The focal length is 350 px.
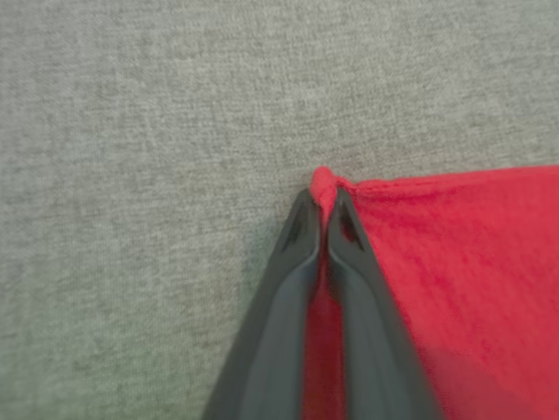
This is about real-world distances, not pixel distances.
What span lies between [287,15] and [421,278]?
8.2 cm

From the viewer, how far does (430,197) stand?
90 mm

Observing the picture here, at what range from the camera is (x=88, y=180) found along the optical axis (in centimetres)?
8.9

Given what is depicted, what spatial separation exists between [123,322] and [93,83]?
6.1cm

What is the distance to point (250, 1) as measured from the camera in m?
0.098

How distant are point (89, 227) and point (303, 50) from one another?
72 mm

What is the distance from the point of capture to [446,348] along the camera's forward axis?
0.084m

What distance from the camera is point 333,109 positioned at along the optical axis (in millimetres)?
91

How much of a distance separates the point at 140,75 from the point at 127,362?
0.071 meters

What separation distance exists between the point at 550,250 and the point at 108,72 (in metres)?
0.127

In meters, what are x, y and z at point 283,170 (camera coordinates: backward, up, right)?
(-0.089, 0.010, 0.001)

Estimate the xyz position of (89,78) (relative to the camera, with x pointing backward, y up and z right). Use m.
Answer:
(-0.094, 0.035, -0.050)

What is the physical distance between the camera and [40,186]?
0.292ft

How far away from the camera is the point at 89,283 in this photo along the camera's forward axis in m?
0.085

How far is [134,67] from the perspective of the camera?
0.094 m

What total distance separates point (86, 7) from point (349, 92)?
3.08 inches

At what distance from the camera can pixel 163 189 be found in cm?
8.8

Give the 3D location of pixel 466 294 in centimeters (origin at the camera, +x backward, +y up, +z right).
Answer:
(-8.5, -2.1, 4.7)
